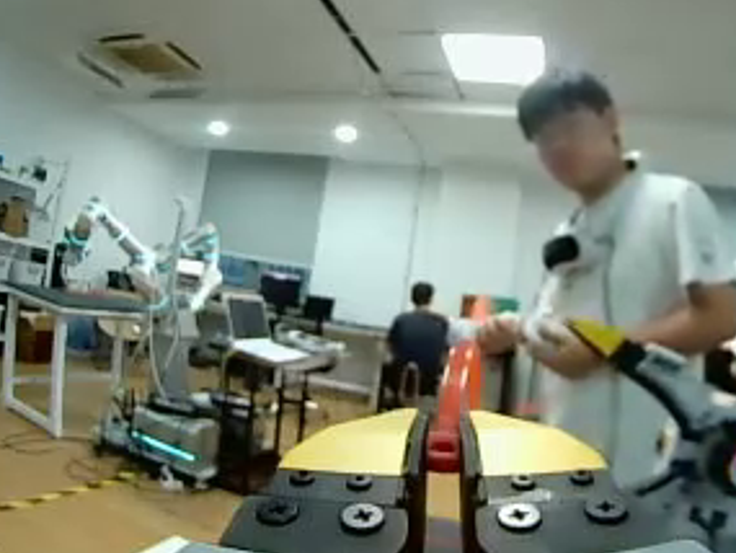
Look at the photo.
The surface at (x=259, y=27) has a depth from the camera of 317.8 cm.
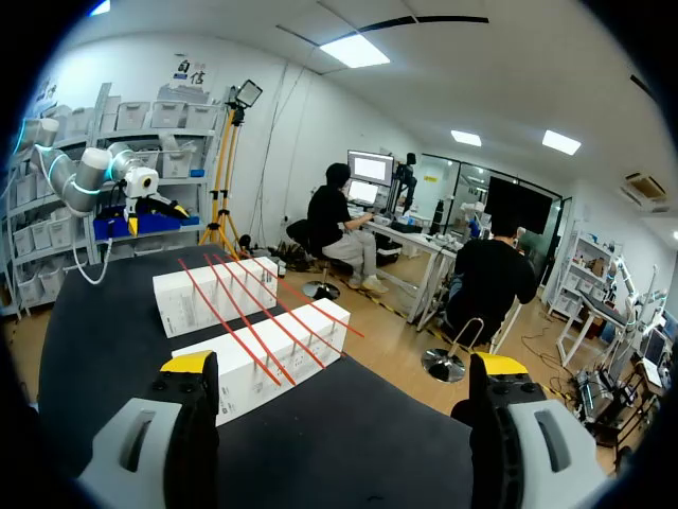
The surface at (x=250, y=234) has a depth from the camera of 270.2 cm.
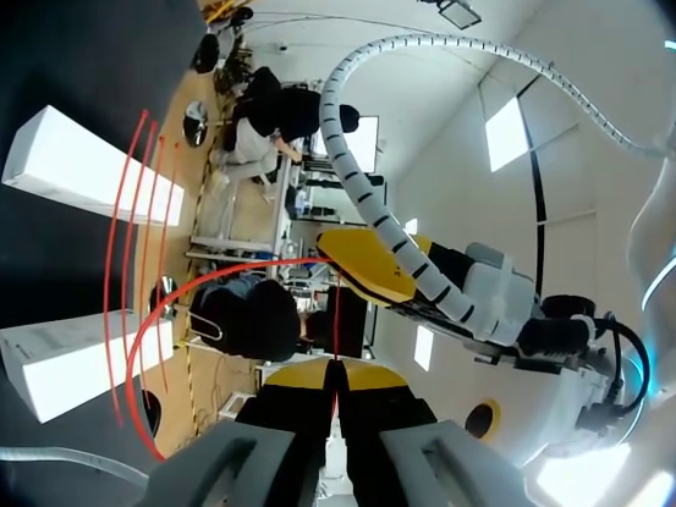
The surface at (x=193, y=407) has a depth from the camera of 178.8 cm.
